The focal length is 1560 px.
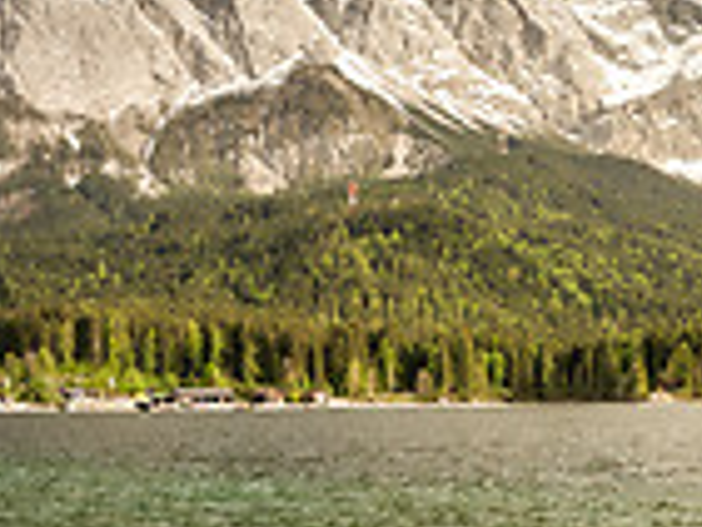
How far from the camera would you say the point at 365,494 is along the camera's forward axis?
78349 millimetres

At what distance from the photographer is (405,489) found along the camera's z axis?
8115 centimetres

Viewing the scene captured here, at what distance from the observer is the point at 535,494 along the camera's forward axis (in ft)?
250

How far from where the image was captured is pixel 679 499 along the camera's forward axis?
70.9 metres
